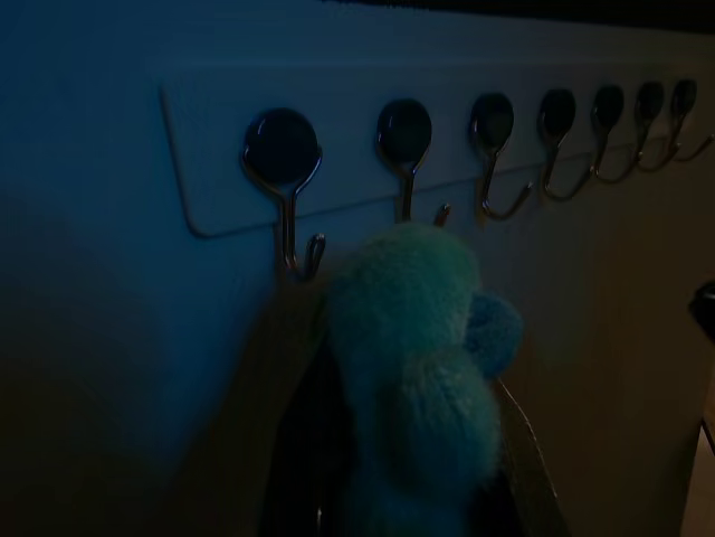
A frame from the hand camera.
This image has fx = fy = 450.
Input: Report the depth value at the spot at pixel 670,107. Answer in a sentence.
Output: The spot at pixel 670,107 is at a depth of 23.5 cm.
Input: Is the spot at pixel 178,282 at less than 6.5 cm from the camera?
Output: no
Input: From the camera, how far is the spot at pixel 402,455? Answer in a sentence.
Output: The z-distance from the camera to the spot at pixel 402,455 is 6.4 cm.
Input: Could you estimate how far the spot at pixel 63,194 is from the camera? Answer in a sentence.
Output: From the lens, the spot at pixel 63,194 is about 8.9 cm away.
